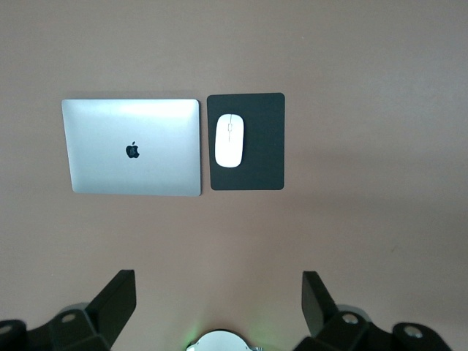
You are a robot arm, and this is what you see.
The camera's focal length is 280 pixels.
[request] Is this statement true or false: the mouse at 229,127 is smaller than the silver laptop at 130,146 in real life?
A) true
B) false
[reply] A
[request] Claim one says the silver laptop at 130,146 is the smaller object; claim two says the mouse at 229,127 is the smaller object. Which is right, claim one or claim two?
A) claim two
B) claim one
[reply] A
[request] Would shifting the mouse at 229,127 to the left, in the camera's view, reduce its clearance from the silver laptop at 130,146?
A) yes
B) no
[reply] A
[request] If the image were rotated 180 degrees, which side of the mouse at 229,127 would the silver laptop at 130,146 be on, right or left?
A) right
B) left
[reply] A
